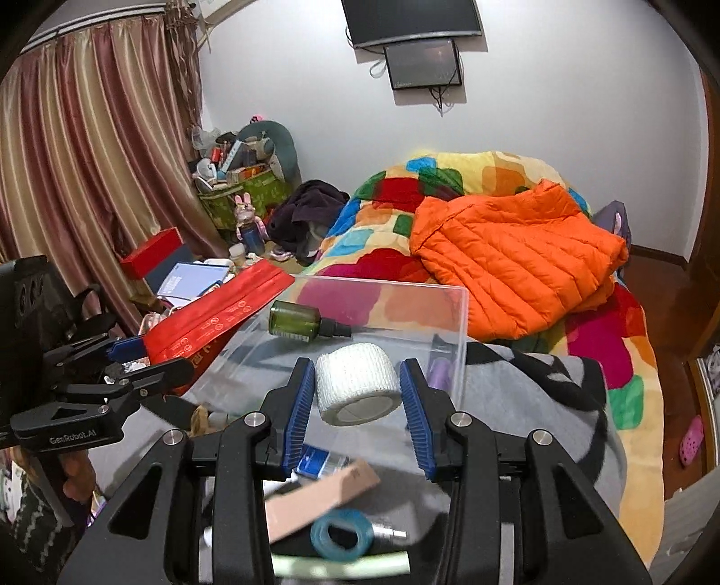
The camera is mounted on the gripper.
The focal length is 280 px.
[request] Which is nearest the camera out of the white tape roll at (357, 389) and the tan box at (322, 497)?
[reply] The white tape roll.
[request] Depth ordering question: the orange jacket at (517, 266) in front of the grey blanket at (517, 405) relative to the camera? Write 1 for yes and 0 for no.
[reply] 0
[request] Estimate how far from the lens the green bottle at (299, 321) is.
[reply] 30.2 cm.
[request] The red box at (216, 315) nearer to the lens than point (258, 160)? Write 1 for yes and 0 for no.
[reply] 1
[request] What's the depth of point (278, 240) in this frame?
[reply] 105.8 cm.
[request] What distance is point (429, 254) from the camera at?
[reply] 52.5 cm.
